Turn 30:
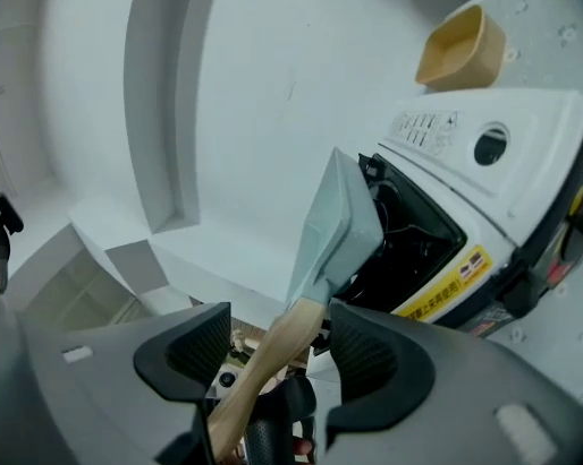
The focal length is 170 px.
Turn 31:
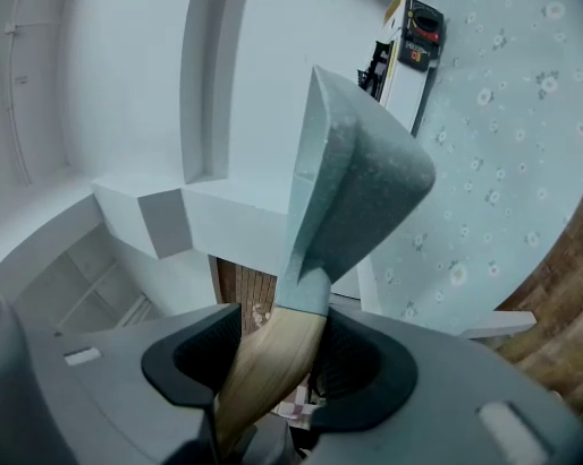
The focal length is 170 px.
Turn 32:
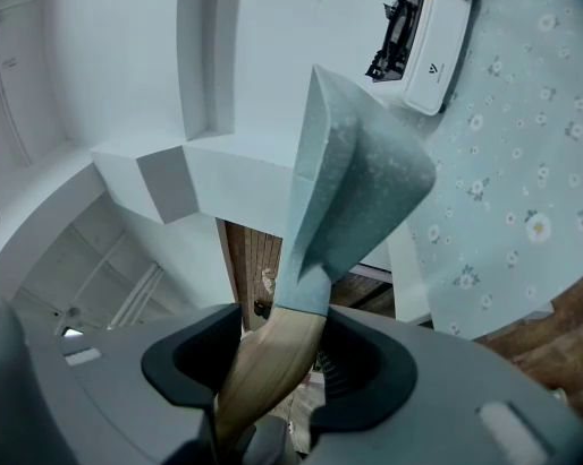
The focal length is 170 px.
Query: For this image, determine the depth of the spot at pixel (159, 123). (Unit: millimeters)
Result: 484 mm.
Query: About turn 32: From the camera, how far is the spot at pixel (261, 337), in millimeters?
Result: 81 mm.
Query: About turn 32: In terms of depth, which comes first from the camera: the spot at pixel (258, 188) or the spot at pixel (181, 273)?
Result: The spot at pixel (258, 188).
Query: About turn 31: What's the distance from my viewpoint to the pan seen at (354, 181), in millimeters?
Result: 49 mm.
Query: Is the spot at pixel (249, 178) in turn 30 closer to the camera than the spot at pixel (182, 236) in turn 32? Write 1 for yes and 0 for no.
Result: 1
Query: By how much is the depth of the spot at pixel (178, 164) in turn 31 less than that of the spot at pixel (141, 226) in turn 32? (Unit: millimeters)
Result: 410 mm.
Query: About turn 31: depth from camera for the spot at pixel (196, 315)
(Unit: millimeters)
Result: 67 mm.
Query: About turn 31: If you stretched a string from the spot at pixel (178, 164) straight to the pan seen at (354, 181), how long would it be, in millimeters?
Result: 848 mm.
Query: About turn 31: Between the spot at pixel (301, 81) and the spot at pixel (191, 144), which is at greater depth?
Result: The spot at pixel (191, 144).
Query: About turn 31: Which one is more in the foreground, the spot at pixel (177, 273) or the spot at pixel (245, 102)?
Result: The spot at pixel (245, 102).
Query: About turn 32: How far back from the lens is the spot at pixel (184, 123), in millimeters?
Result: 537 mm.
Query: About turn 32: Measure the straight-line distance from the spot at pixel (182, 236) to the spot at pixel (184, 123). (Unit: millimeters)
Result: 797 mm.
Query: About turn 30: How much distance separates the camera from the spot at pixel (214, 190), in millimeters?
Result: 569 mm.
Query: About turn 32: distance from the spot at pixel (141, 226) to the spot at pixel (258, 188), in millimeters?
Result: 1140 mm.
